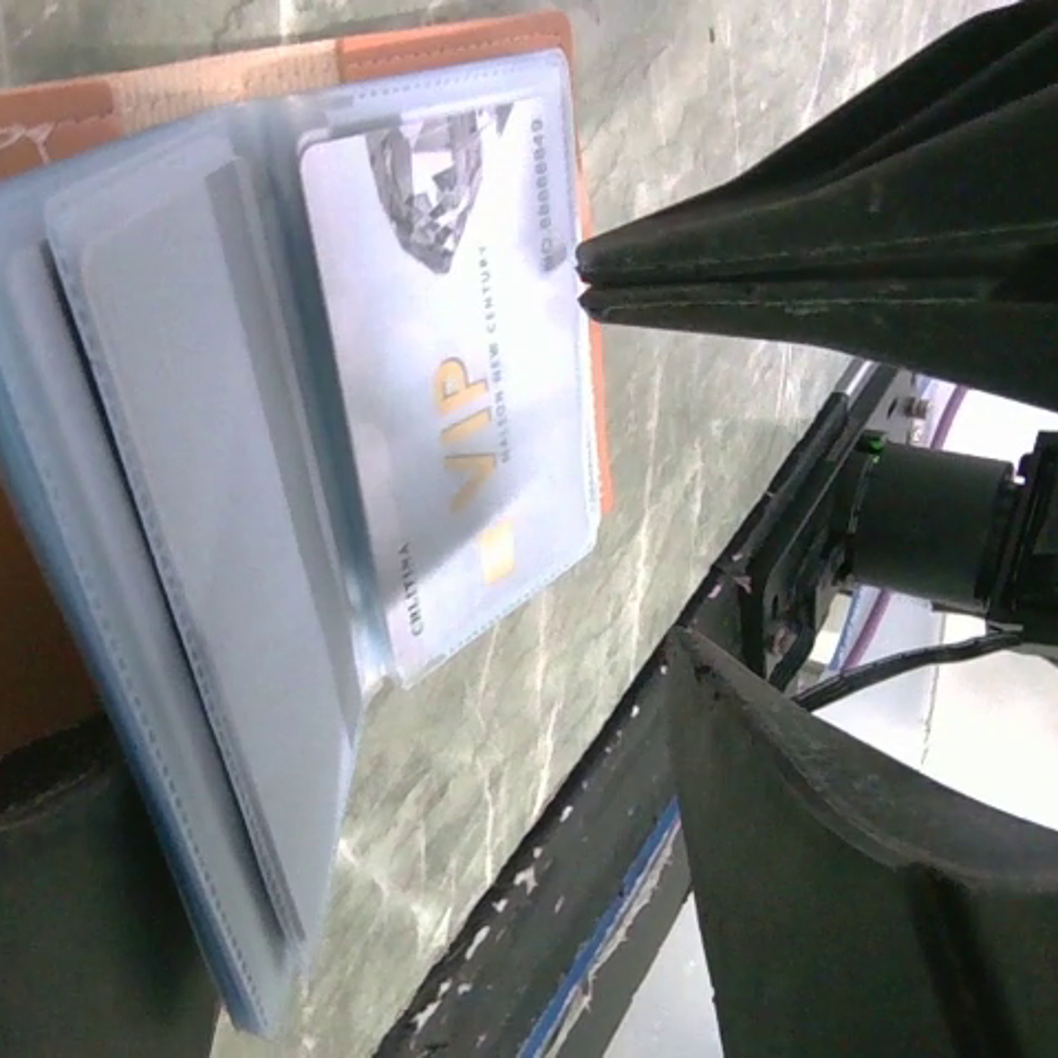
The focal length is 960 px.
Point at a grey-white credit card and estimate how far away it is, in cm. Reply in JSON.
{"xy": [446, 186], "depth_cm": 14.4}
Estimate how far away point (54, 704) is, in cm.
12.1
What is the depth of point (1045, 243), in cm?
11.3
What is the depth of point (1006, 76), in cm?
12.9
